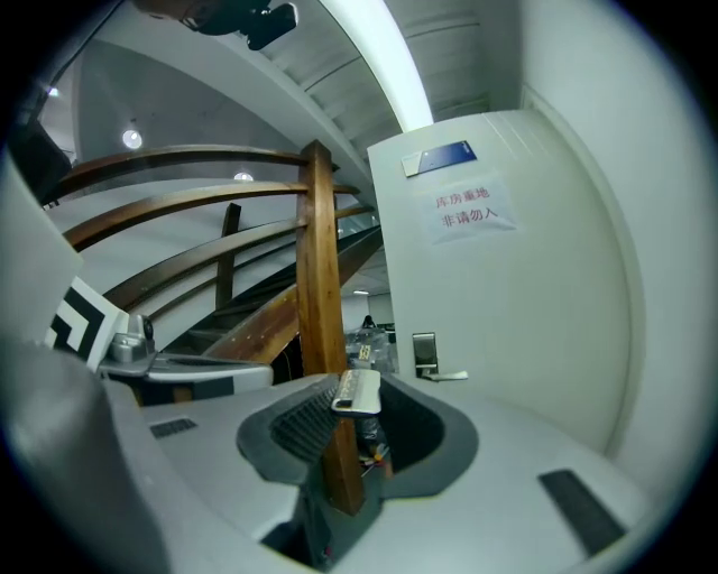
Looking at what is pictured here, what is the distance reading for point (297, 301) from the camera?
2.468 feet

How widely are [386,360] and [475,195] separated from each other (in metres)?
1.278

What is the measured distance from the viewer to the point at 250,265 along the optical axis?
1783 mm

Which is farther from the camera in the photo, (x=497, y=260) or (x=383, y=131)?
(x=383, y=131)

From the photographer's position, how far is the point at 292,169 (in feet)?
6.199

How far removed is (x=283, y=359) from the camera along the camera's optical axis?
102.2 cm

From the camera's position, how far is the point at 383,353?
1.327m

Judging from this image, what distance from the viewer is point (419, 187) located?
54.8 centimetres

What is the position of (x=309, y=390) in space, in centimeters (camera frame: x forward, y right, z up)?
(7.9, -2.7, -5.4)

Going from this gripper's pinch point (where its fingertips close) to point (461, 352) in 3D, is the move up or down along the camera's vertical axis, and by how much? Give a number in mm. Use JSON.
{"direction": "down", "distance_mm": 140}

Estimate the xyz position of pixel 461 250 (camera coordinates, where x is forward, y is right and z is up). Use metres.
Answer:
(0.470, 0.312, 0.115)

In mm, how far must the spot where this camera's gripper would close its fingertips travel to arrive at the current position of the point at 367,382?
16

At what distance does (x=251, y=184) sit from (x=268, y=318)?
524mm

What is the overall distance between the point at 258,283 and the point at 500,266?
6.544 ft

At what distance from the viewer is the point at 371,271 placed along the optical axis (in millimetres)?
3914

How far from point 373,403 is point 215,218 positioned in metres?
2.293

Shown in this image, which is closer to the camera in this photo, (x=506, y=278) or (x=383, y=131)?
(x=506, y=278)

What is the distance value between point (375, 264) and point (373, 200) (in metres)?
2.159

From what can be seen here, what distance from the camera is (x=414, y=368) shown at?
50.4 cm

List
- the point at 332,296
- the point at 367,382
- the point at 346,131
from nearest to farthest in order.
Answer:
the point at 367,382 < the point at 332,296 < the point at 346,131

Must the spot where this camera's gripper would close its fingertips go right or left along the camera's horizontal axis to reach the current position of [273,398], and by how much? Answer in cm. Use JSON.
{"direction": "left", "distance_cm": 3.2}

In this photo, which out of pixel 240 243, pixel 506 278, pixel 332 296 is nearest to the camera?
pixel 506 278

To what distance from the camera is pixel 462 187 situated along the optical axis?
1.559 ft

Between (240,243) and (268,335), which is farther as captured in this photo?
(268,335)

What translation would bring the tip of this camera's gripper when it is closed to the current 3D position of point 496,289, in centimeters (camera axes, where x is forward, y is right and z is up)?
(30.7, 40.2, 4.7)

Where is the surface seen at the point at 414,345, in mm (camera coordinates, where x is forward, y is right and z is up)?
(509, 173, -185)

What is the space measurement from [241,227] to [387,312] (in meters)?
3.399
